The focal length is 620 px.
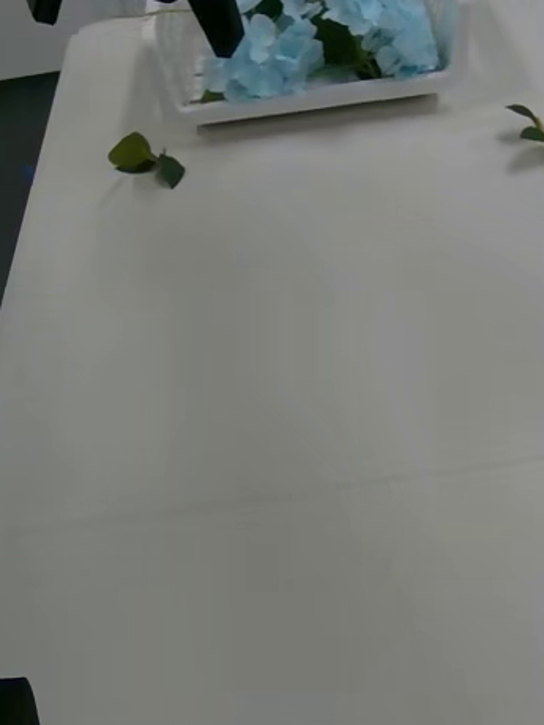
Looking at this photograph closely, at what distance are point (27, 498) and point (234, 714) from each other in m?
0.240

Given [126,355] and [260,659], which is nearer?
[260,659]

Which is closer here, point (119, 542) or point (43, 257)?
point (119, 542)

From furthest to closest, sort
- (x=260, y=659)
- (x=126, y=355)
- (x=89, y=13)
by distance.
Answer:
(x=89, y=13) > (x=126, y=355) > (x=260, y=659)

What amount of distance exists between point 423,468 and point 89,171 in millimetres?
557

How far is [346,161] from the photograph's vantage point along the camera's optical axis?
714 mm

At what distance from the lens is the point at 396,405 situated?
0.505 meters

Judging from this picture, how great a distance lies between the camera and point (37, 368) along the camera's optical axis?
23.20 inches

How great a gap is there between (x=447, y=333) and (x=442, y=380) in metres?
0.051

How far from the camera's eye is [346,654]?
1.294ft

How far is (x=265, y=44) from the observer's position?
71.0 centimetres

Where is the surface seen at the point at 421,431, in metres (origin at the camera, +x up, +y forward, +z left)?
(-0.055, 0.487, -0.119)

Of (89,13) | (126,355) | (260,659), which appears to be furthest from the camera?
(89,13)

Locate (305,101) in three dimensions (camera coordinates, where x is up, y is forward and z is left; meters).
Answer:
(0.307, 0.740, -0.039)

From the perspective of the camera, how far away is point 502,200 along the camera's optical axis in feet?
2.087

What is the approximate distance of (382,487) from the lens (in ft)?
1.517

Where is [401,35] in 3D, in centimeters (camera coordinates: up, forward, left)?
(36.0, 68.7, -14.2)

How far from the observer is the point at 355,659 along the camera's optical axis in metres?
0.391

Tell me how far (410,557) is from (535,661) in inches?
3.96

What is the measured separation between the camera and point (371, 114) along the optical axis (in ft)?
2.502

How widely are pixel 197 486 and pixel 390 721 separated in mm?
216

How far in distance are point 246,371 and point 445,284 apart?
0.667 ft

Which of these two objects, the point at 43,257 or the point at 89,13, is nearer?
the point at 43,257
